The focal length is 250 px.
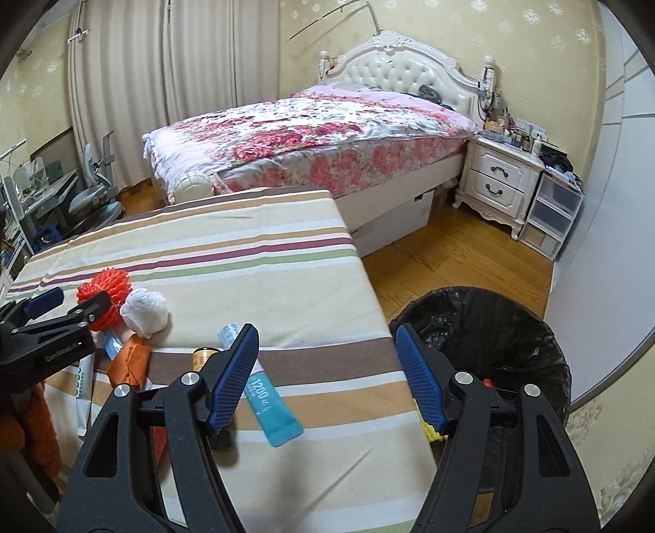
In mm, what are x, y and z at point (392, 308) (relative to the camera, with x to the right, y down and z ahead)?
(262, 182, 1003)

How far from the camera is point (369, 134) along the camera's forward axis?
2.615ft

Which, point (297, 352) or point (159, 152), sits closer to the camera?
point (297, 352)

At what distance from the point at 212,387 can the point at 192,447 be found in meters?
0.027

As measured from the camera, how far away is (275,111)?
119.1 centimetres

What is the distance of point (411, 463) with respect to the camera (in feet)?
0.369

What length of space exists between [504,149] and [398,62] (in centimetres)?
123.9

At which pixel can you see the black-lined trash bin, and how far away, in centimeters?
[491,328], 30.2 centimeters

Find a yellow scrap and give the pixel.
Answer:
[434, 435]

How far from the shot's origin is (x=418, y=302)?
11.68 inches

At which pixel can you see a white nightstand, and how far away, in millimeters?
(500, 180), 1262 millimeters

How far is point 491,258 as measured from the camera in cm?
122.3

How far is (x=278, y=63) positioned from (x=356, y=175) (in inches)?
108.65

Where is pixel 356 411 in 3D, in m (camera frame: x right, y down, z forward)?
(0.018, 0.094, 0.142)

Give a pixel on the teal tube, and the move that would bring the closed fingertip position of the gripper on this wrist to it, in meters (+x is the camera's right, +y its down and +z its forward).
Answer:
(266,397), offset (-0.041, 0.049, 0.013)

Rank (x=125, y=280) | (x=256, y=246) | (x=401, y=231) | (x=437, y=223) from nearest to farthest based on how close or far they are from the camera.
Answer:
(x=125, y=280), (x=256, y=246), (x=401, y=231), (x=437, y=223)

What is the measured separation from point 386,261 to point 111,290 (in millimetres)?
1149

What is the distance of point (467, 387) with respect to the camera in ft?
0.215

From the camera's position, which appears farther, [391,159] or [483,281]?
[483,281]

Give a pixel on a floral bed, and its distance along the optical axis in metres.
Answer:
(311, 131), 0.708 metres

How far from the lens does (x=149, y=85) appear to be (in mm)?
1546

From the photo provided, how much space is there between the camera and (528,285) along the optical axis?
3.478 ft
